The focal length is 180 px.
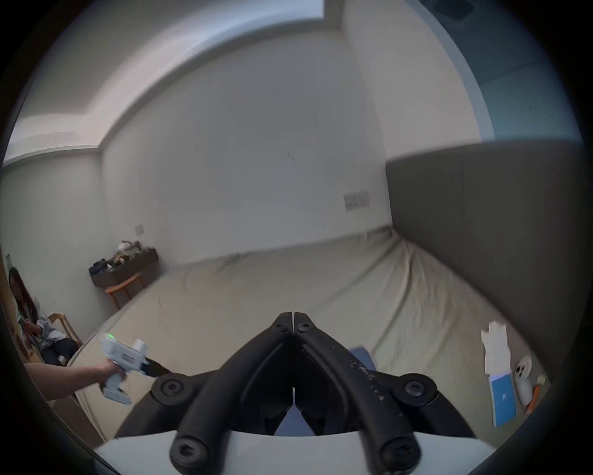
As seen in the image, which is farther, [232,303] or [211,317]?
[232,303]

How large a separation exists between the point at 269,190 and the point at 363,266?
82.4cm

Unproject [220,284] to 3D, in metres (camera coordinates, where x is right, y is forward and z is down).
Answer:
(-0.443, 0.944, 0.269)

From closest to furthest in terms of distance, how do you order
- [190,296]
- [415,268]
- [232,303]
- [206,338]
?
1. [206,338]
2. [415,268]
3. [232,303]
4. [190,296]

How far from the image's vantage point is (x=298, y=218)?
1.26 metres

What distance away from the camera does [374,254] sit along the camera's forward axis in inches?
34.80

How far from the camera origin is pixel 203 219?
133.6cm

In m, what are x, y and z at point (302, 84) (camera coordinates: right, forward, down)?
(0.044, 0.960, -1.124)

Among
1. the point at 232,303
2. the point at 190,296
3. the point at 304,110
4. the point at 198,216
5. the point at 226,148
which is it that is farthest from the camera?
the point at 198,216

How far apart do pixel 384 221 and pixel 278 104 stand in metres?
1.17

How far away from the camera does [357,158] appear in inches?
43.10

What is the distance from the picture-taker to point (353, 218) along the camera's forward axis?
122.5 cm

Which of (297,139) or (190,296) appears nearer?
(190,296)

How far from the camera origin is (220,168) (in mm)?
1201

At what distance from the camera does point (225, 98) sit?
1.03 m

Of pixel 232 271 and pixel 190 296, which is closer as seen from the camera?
pixel 190 296

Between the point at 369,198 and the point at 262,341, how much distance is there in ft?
4.15

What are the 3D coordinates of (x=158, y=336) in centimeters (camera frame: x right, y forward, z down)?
(-61.3, 53.6, 43.6)

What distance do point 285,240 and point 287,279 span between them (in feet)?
1.67

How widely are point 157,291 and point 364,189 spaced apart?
1695 millimetres

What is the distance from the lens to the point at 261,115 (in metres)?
1.06

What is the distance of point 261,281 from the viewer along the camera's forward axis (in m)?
0.89

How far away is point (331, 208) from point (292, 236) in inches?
14.07
